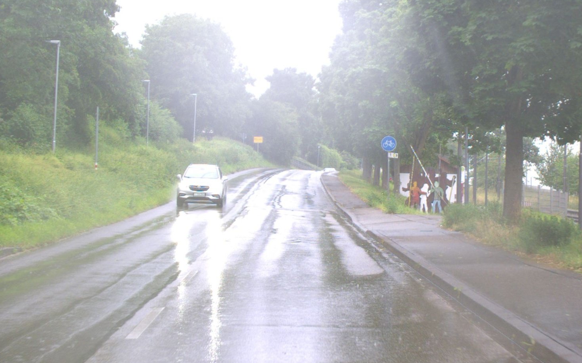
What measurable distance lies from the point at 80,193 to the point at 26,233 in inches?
454

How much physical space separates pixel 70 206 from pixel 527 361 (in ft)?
81.3

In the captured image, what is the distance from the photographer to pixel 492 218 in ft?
94.8

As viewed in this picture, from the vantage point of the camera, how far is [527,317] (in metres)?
13.6

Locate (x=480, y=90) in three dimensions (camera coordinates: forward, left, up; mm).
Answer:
(33388, -4675, 2225)

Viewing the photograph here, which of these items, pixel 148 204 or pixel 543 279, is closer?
pixel 543 279

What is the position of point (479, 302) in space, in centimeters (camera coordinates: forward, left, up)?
(1553, -216, -138)

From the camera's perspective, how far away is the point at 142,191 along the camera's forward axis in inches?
1931

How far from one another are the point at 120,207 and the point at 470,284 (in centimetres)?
2478

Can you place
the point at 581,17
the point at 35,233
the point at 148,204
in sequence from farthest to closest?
the point at 148,204 > the point at 35,233 > the point at 581,17

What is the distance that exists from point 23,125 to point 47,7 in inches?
515

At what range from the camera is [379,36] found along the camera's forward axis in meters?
69.3

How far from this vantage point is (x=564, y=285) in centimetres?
1709

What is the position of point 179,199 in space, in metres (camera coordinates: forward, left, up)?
(55.17, 4.52, -0.73)

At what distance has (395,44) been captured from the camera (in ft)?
186

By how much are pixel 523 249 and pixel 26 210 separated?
37.0 feet

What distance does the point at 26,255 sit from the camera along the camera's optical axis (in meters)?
24.7

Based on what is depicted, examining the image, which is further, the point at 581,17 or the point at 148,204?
the point at 148,204

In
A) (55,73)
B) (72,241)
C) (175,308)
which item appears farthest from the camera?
(55,73)

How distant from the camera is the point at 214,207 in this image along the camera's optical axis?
5306cm

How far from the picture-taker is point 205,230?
52.8 meters

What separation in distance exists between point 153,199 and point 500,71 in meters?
21.9

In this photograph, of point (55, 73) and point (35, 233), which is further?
point (55, 73)
